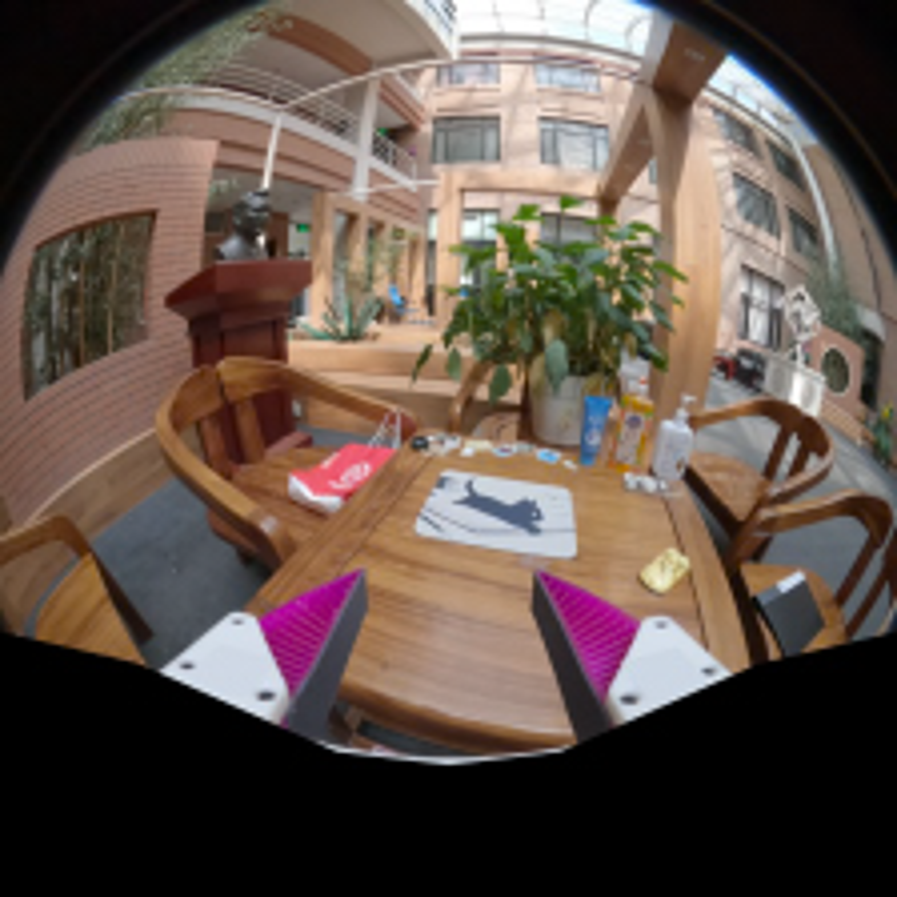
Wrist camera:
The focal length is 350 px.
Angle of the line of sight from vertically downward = 63°
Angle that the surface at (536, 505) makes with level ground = 2°
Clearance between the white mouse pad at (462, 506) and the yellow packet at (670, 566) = 11.3 centimetres
